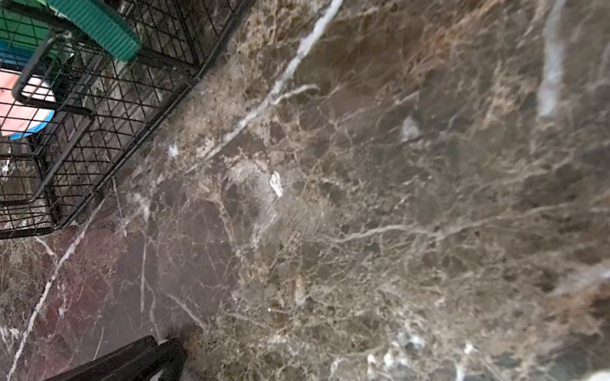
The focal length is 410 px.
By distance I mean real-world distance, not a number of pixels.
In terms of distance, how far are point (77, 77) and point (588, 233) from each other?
304 millimetres

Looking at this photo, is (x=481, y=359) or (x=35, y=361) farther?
(x=35, y=361)

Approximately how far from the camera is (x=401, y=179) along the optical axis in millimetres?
159

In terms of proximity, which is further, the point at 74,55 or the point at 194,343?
the point at 74,55

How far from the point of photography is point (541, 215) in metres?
0.13

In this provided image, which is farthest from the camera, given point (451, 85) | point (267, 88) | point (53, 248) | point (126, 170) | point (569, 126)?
point (53, 248)

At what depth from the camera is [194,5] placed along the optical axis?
22.3cm

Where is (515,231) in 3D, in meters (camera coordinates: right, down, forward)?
(0.072, 0.013, 0.135)

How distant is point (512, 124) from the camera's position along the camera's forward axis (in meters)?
0.14

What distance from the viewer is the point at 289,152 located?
0.625ft

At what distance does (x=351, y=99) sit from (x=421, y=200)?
0.05 m

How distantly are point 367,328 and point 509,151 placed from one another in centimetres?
8.5

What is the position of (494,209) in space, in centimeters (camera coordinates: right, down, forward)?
(6.6, 0.6, 13.9)

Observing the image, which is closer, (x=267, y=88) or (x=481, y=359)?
(x=481, y=359)

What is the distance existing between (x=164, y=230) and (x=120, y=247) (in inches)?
1.88

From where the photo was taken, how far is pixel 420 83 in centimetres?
15.5

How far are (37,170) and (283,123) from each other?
0.24 metres

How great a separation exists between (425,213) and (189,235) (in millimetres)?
137

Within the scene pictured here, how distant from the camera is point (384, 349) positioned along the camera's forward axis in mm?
163

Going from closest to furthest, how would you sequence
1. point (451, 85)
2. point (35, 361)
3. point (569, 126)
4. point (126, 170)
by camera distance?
1. point (569, 126)
2. point (451, 85)
3. point (126, 170)
4. point (35, 361)

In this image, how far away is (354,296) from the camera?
0.559 ft

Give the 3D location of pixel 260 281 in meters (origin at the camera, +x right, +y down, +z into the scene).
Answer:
(-0.022, 0.043, 0.201)

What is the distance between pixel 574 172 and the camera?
12.6 centimetres
